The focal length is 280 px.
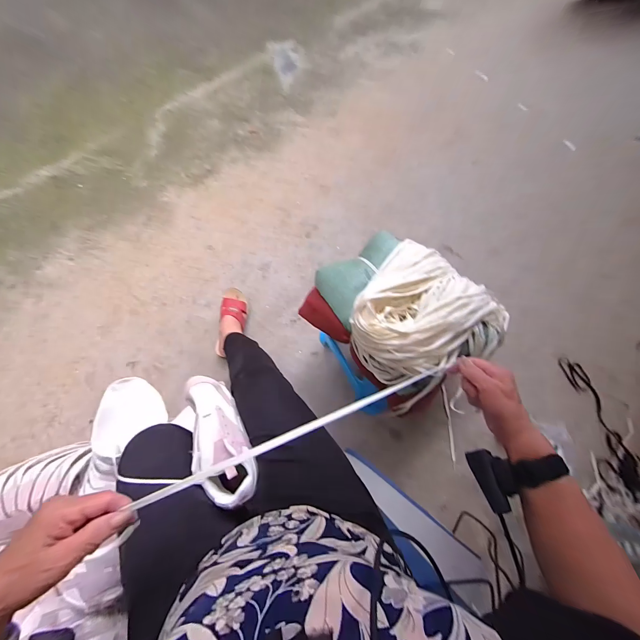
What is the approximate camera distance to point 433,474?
78.3 cm

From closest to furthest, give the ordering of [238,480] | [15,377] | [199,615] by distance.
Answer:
1. [199,615]
2. [238,480]
3. [15,377]

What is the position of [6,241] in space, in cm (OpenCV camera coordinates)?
(-124.8, -31.4, 113.3)

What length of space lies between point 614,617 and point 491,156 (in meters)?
1.477

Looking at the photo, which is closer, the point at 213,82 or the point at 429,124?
the point at 429,124

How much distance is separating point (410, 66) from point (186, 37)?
4.322ft

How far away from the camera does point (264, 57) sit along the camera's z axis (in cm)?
165.1

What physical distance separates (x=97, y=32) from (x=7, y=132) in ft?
2.717

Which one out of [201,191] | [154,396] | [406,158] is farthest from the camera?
[406,158]

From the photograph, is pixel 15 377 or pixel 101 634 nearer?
pixel 101 634

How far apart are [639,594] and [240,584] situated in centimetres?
36.9

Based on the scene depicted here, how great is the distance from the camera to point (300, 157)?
131.5 cm

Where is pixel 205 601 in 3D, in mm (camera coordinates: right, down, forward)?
(-114, 280, 283)

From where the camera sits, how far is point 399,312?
0.579 metres

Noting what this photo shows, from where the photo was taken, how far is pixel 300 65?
1.568 metres

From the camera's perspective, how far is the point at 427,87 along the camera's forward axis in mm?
1475

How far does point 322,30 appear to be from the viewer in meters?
1.748

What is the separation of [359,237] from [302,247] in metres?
0.219

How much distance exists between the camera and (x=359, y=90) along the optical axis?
147.9 centimetres

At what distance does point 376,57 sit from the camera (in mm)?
1622

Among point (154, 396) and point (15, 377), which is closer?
point (154, 396)

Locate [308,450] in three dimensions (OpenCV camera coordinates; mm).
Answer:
(-20, 235, 512)

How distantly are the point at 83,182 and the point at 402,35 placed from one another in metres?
1.930
